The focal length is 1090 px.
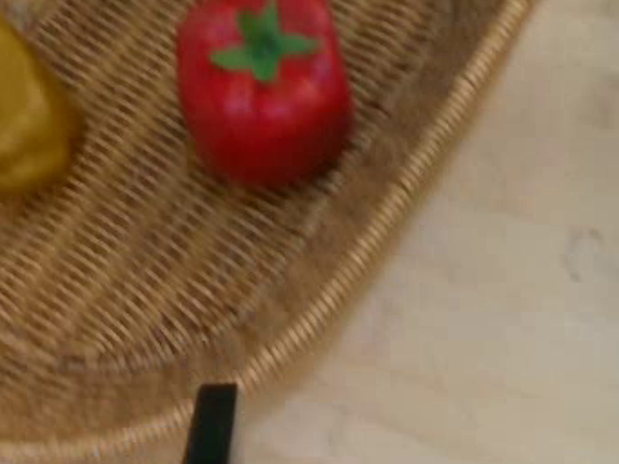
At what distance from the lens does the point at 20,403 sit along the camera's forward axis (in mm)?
437

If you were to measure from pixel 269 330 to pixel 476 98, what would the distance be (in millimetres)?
118

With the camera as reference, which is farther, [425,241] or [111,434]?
[425,241]

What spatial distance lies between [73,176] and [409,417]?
0.590 ft

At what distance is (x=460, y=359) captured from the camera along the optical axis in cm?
43.2

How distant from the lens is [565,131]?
1.488ft

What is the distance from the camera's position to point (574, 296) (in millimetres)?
431

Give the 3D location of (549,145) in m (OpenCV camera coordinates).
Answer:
(0.098, -0.035, 0.453)

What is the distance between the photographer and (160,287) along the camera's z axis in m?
0.45

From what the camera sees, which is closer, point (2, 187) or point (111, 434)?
point (111, 434)

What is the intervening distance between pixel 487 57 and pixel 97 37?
0.20 meters

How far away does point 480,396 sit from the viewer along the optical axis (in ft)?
1.40

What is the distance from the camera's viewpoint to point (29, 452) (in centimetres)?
36.8

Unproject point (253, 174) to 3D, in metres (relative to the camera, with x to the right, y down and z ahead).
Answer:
(-0.022, -0.022, 0.422)

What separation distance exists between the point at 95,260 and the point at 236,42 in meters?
0.12

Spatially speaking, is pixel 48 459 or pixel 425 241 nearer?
pixel 48 459

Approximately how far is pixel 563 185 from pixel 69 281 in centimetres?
20.8

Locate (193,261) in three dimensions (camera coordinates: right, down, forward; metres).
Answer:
(-0.048, 0.012, 0.454)

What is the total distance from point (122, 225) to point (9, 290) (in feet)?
0.18

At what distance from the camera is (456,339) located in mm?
435

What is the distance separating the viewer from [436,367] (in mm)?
432
